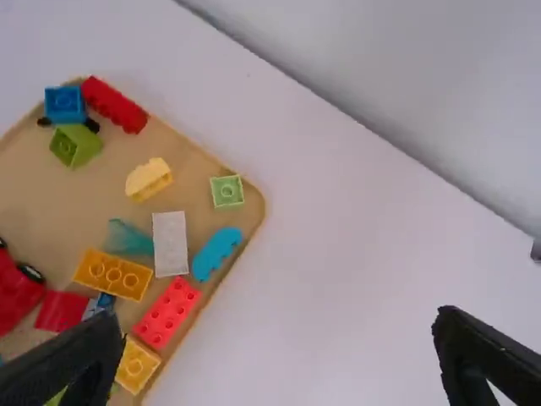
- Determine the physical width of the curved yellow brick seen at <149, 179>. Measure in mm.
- Roughly 33mm.
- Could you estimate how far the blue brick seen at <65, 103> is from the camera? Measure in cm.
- Roughly 33.3cm.
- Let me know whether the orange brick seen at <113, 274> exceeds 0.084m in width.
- Nope.
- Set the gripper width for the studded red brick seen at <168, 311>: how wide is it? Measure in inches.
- Roughly 1.3in.
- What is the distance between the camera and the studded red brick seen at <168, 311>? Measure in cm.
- Roughly 31.6cm.
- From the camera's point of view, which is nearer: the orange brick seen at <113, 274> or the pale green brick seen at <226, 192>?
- The orange brick.
